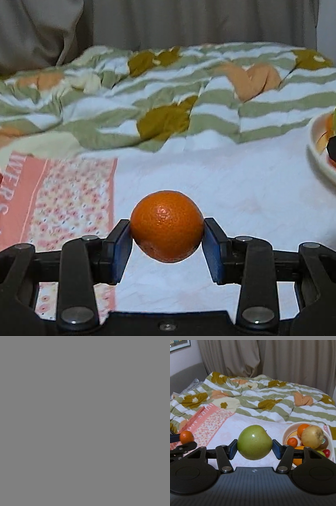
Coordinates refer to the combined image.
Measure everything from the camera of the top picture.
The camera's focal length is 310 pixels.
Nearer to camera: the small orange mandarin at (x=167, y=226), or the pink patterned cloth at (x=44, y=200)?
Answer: small orange mandarin
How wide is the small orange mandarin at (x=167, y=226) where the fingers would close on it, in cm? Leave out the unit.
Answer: 3.3
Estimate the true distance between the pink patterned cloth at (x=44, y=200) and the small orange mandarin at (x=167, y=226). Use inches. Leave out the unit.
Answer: 11.9
